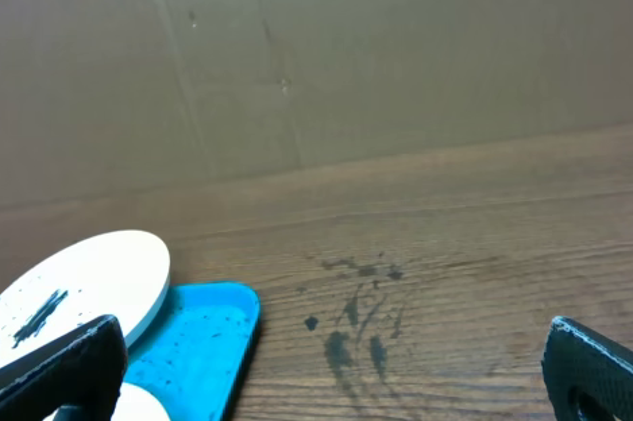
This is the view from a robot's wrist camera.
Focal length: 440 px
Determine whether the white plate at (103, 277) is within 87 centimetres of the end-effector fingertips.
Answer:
yes
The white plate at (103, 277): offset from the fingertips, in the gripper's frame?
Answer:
24.1 centimetres to the left, then 21.0 centimetres down, then 29.7 centimetres forward
